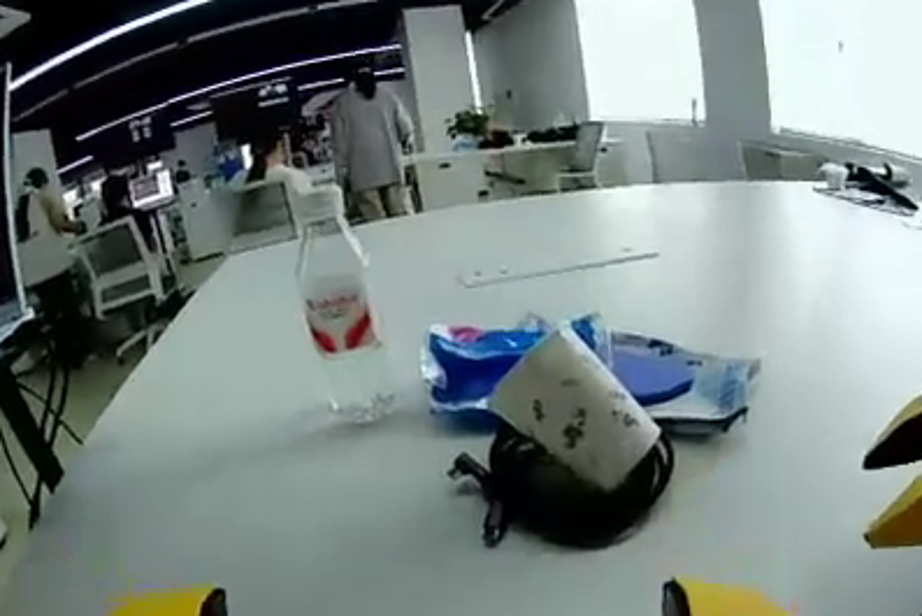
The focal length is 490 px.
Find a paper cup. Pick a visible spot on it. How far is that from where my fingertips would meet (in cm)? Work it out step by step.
Where the fingertips would meet: at (435, 563), depth ≈ 12.4 cm
Paper cup: at (560, 396), depth ≈ 24.3 cm
Forward = object depth - fingertip depth = 24.3 - 12.4 = 11.9 cm
Right of the fingertips ≈ 6.1 cm
Down from the fingertips ≈ -3.9 cm
Straight-line distance = √(forward² + right² + down²) = √(11.9² + 6.1² + (-3.9)²) = 13.9 cm
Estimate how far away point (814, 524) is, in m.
0.211
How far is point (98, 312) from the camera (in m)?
2.366
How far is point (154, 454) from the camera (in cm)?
37.1
